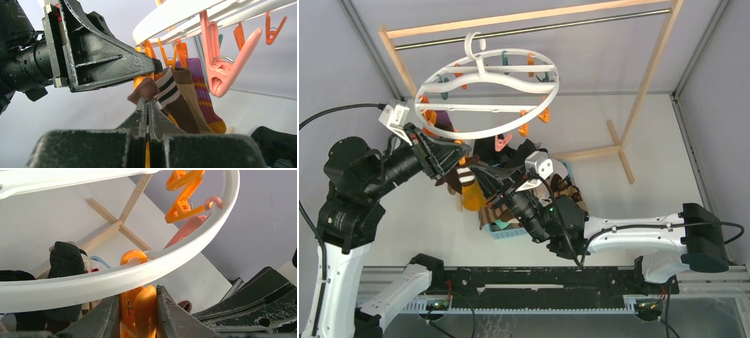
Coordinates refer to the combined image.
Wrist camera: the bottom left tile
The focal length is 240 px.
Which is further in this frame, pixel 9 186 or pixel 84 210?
pixel 84 210

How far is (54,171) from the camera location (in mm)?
135

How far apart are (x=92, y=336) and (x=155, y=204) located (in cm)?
100.1

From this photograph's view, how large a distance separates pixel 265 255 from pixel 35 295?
89.0 centimetres

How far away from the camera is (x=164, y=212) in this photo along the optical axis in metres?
1.025

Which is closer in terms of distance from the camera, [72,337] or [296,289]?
[72,337]

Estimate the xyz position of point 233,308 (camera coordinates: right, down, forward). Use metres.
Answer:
(0.067, 0.043, 0.188)

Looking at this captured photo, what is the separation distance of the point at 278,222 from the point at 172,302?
31.47 inches

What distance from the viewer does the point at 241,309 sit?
18.6 centimetres

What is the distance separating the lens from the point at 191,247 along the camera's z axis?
12.8cm

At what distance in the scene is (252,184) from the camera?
79.1 centimetres

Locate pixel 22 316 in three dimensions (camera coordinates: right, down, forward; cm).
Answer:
(-21.2, 10.4, 38.5)

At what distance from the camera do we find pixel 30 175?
0.126 meters

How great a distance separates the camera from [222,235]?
92.1 centimetres

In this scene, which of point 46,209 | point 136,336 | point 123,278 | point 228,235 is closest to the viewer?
point 123,278

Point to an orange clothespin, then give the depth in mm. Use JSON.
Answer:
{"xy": [143, 316], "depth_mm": 117}

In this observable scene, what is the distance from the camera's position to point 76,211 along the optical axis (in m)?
0.772

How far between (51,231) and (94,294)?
0.644m
